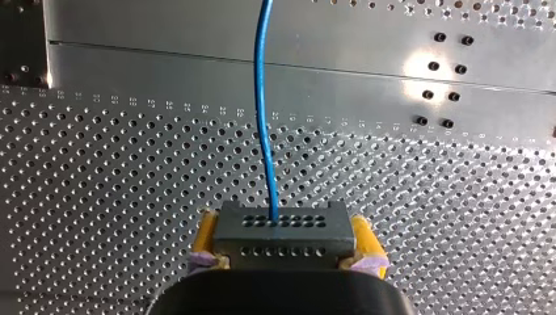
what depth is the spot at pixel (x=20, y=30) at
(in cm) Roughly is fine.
41 centimetres.
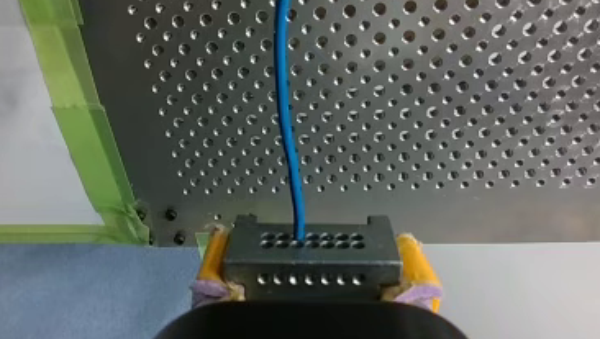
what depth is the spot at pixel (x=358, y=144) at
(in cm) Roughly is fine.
40 centimetres.
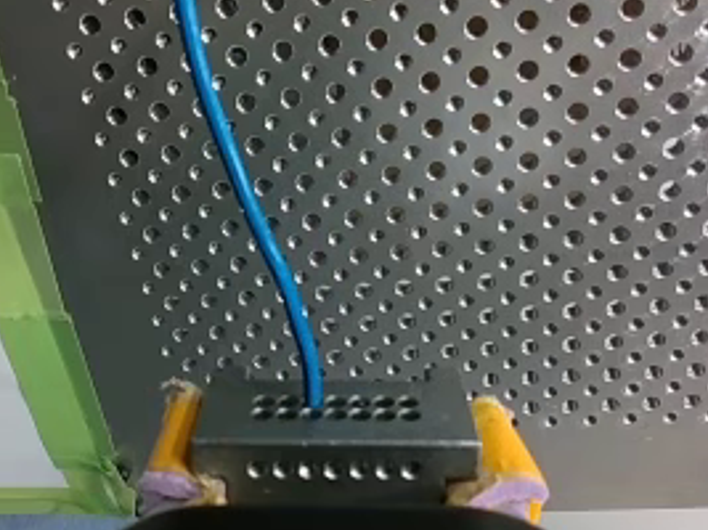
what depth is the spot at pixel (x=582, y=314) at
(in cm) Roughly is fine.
39 centimetres.
